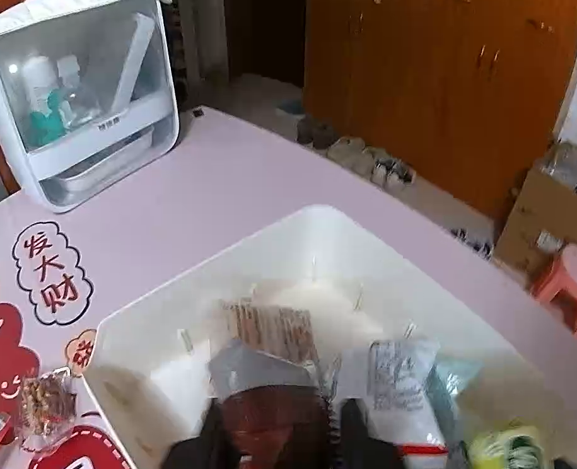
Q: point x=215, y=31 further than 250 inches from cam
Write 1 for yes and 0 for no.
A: 0
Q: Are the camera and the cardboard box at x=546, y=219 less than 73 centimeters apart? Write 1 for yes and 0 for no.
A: 0
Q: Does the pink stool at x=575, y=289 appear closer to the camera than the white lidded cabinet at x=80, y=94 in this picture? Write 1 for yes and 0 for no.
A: 0
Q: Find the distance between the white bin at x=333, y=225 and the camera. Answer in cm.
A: Approximately 34.4 centimeters.
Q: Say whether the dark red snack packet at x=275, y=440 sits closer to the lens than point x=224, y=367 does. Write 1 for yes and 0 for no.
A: 1
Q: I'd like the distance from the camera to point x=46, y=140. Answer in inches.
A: Approximately 16.6 inches.
